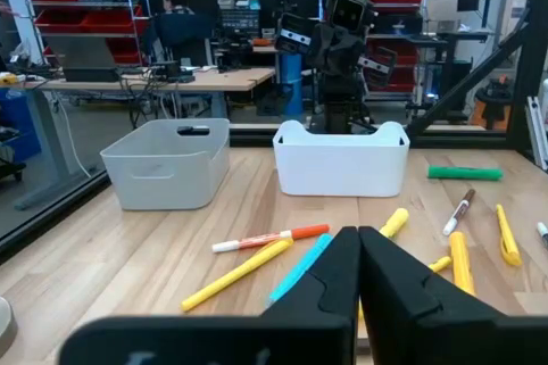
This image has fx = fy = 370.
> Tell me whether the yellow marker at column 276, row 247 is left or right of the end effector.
Going by the photo, left.
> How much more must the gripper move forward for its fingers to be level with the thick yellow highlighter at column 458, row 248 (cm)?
25 centimetres or so.
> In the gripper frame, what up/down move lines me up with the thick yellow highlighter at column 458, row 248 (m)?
You'd move 0.14 metres down.
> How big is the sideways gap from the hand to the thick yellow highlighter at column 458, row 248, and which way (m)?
Maybe 0.13 metres right.
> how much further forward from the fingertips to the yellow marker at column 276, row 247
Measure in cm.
About 26 centimetres along the axis.
